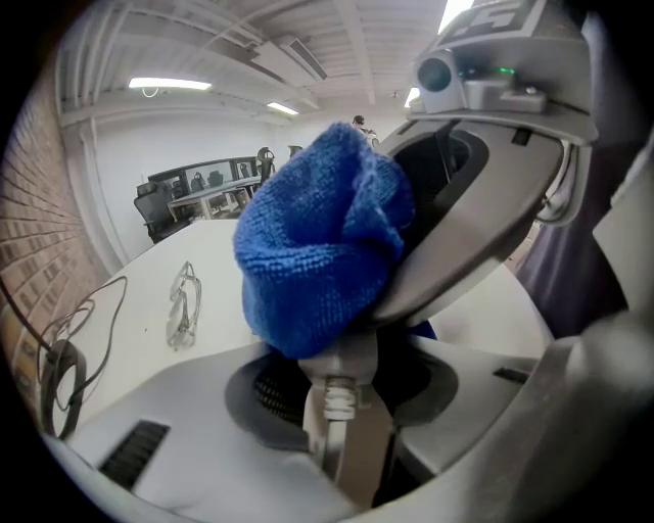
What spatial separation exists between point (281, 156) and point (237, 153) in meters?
1.285

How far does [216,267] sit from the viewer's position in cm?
19.6

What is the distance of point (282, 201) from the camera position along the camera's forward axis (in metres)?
0.047

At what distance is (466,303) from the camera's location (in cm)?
12.9

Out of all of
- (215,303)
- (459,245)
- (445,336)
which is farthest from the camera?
(215,303)

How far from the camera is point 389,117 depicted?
10.717 ft

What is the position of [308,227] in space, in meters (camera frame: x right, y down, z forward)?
(-0.010, -0.009, 0.047)

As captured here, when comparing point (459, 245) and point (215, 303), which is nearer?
point (459, 245)

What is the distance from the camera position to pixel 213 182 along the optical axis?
300.1 centimetres

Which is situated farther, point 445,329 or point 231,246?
point 231,246

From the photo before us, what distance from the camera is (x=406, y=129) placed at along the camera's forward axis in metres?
0.092

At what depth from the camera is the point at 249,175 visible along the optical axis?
12.858 ft

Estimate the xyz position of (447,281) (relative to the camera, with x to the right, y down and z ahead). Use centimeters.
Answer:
(3.5, 0.9, 4.3)

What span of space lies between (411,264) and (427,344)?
3.3 cm

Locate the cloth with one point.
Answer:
(317, 240)

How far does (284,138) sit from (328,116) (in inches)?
61.90

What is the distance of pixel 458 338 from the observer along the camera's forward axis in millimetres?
101

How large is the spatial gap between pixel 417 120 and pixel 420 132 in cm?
2.5
